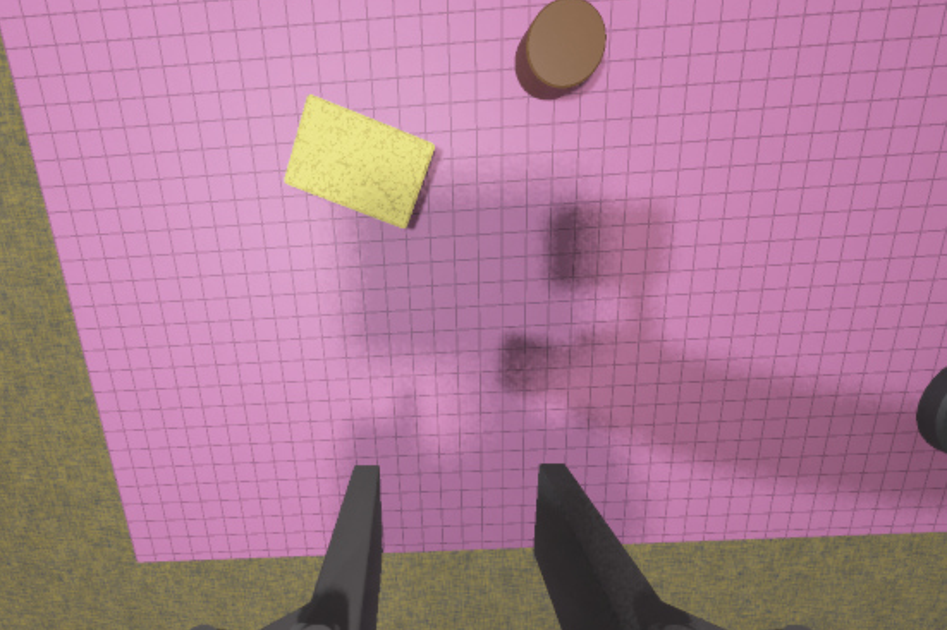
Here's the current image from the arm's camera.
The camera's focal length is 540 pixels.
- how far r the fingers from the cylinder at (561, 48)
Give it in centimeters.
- 32.0 cm from the fingertips.
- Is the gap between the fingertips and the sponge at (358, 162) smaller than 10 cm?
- no
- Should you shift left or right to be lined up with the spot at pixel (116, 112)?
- The answer is left.
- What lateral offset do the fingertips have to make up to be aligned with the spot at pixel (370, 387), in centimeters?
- 4.4 cm left.
